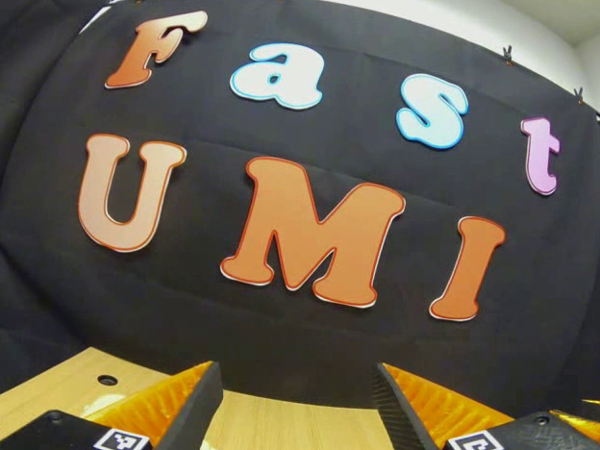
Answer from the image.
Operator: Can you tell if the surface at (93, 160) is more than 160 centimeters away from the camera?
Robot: no
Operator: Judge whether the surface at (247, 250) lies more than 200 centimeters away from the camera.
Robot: no
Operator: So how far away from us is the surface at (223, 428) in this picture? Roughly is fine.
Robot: The photo places the surface at (223, 428) at a depth of 60 centimeters.
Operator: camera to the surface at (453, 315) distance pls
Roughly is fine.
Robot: From the viewpoint of this photo, the surface at (453, 315) is 72 centimeters away.
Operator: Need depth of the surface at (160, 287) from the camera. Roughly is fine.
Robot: In this image, the depth of the surface at (160, 287) is roughly 71 centimeters.
